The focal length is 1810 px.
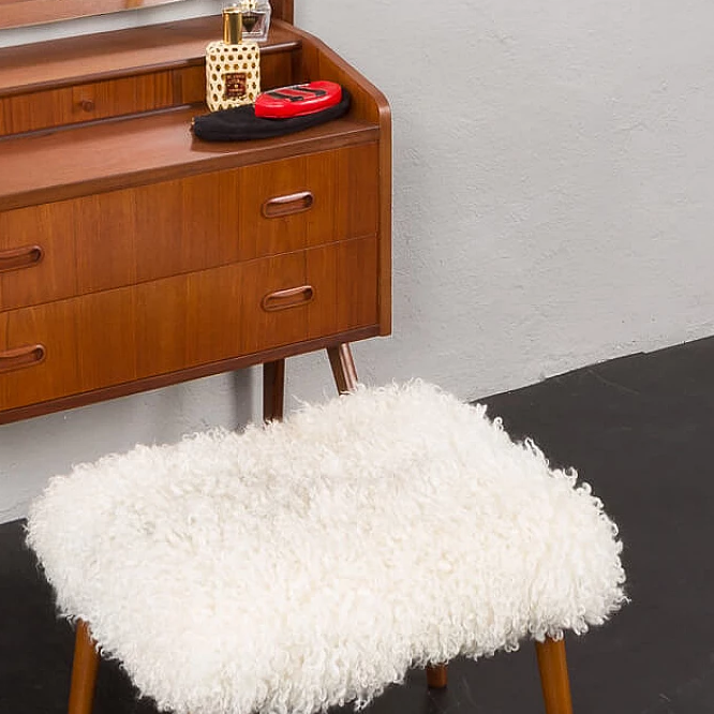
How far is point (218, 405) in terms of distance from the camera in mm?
3265

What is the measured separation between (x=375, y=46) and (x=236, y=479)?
1.11 meters

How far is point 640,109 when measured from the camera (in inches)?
141

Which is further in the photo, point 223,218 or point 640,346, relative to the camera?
point 640,346

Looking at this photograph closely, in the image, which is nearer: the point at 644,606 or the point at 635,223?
the point at 644,606

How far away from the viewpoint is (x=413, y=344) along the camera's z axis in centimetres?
347

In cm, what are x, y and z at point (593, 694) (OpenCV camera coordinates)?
(35, 50, 274)

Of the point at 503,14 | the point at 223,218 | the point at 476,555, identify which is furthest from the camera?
the point at 503,14

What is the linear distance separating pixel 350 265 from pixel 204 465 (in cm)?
57

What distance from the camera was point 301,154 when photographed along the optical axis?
270cm

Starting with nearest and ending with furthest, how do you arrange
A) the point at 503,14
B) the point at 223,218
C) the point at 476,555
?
the point at 476,555 < the point at 223,218 < the point at 503,14

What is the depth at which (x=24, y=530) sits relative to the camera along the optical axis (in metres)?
3.14

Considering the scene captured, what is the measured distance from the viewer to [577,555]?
2226mm

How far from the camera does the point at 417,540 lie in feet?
7.20

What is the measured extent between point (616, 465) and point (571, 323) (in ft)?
1.33

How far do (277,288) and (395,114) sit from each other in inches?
24.0

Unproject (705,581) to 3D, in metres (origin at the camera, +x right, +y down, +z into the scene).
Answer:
(0.57, 0.37, 3.03)

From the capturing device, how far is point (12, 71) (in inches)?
108

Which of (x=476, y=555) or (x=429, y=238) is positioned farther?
(x=429, y=238)

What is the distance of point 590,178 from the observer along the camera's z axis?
357 centimetres

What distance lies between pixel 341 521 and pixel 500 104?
1.36m

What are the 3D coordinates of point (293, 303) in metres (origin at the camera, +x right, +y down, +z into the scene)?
(-0.10, -0.08, 2.79)

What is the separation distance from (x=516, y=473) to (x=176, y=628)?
52 cm
